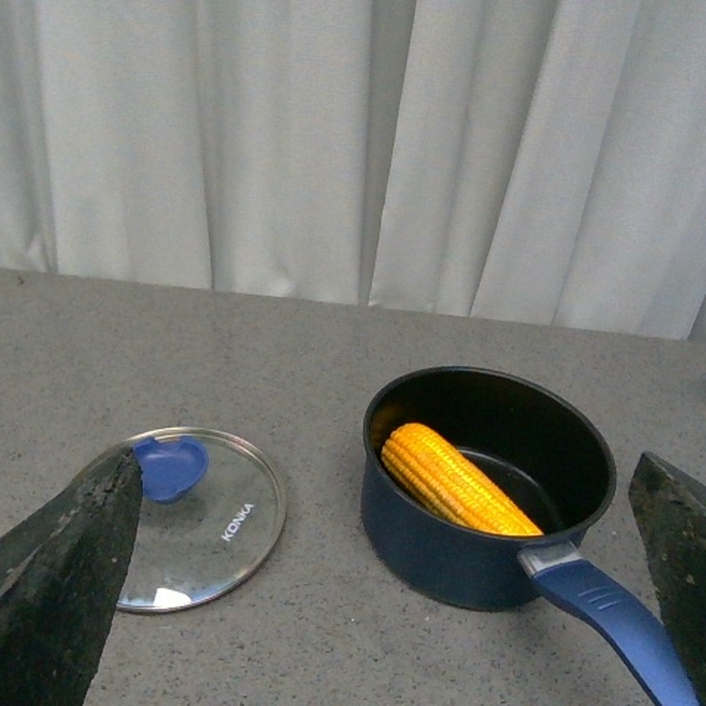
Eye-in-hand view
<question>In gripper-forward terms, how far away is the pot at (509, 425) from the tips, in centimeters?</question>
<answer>31.1cm</answer>
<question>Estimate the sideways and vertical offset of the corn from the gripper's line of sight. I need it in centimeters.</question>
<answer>6.4cm to the right, then 20.8cm down</answer>
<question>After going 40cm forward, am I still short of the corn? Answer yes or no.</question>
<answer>no</answer>
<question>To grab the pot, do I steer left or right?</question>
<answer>right</answer>
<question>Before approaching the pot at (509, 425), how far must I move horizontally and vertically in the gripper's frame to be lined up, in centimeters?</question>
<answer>14.0cm to the right, then 21.9cm down</answer>
